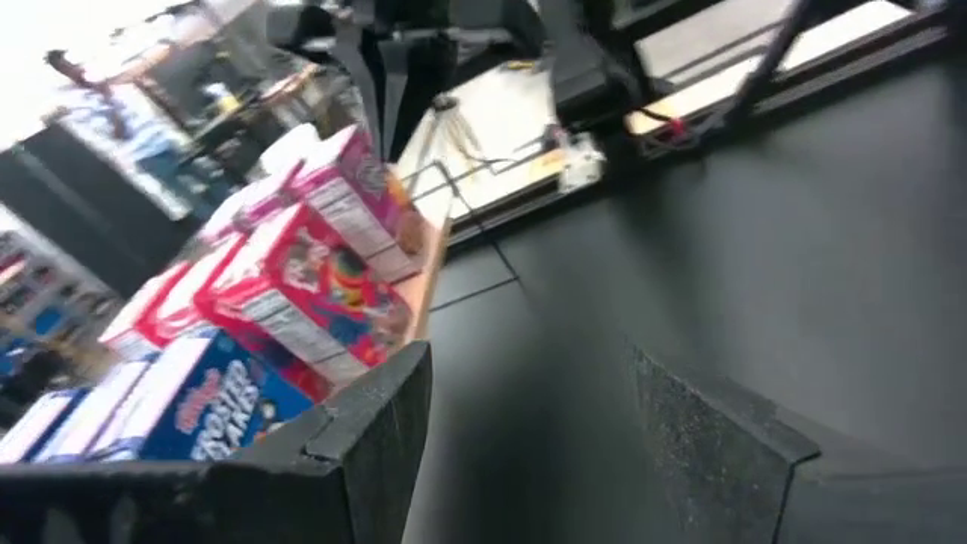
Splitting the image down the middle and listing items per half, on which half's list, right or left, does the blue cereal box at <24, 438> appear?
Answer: left
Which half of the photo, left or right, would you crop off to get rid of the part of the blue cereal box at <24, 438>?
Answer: left
